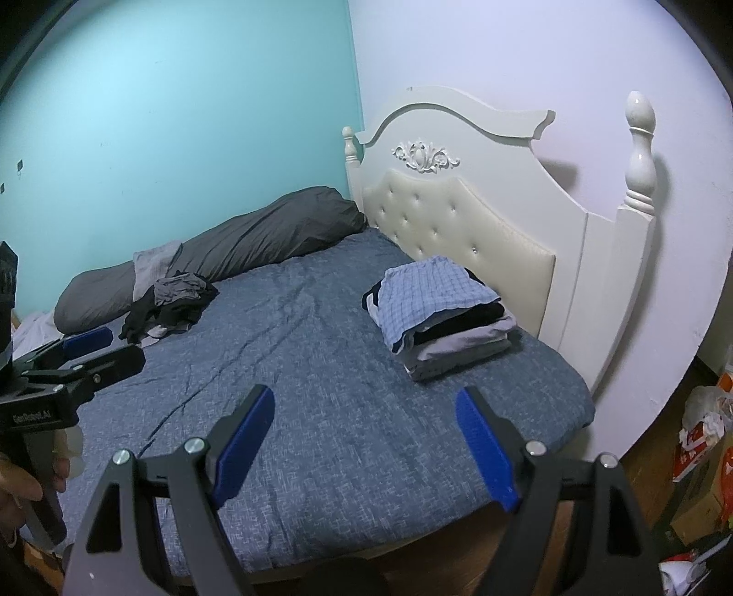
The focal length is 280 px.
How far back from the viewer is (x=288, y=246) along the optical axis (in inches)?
47.78

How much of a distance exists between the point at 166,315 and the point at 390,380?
832 mm

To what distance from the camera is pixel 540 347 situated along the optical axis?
54.4 centimetres

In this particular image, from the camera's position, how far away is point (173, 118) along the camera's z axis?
923mm

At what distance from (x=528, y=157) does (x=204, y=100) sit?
1.485m

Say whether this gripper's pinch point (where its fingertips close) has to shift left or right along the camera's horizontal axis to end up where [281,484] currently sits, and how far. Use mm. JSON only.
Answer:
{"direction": "left", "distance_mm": 148}

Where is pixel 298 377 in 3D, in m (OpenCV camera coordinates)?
(-0.162, 0.147, 0.649)

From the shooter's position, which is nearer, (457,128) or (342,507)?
(342,507)

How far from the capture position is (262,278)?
112.9cm

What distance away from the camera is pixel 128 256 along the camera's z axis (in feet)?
3.739

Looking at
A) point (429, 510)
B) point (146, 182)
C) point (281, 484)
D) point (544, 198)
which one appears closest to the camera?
point (429, 510)

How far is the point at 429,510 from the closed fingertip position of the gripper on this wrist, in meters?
0.348

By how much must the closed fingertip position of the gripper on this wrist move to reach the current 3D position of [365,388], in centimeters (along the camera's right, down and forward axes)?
(-0.3, 11.7, 45.3)

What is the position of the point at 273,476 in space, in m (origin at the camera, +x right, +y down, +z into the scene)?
(-0.164, 0.285, 0.422)

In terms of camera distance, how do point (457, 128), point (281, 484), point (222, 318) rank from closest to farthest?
point (281, 484), point (457, 128), point (222, 318)

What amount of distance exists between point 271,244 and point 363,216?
1.526 ft

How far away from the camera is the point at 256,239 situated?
46.17 inches

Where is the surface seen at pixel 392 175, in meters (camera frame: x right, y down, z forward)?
(0.104, -0.540, 0.996)

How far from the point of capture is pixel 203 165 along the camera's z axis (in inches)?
44.39

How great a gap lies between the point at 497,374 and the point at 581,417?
0.205 m

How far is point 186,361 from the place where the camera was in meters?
0.731

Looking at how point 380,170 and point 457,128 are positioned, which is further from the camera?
point 380,170

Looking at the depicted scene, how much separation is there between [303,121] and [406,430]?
148.8 centimetres

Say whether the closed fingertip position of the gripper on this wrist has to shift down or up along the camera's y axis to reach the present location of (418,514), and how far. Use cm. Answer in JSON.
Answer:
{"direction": "down", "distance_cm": 26.2}

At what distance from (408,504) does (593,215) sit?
0.582 m

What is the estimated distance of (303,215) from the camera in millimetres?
1207

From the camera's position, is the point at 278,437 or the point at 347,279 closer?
the point at 278,437
